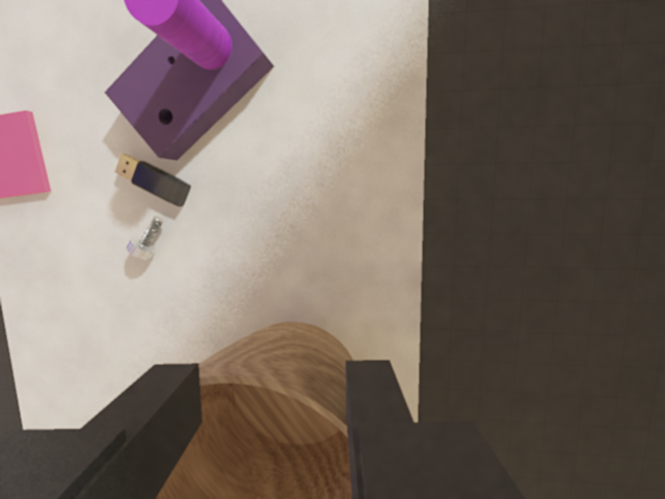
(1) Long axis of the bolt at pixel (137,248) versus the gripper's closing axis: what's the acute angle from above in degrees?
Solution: 52 degrees
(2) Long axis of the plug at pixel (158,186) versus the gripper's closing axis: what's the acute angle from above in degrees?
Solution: 27 degrees
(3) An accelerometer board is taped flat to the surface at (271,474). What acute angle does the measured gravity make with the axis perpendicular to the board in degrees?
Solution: 79 degrees
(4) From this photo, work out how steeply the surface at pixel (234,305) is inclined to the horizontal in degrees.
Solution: 0 degrees
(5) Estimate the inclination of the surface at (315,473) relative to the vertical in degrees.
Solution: 12 degrees
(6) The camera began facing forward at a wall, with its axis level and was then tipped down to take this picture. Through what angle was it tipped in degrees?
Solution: 78 degrees
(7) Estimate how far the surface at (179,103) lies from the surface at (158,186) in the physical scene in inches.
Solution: 2 inches
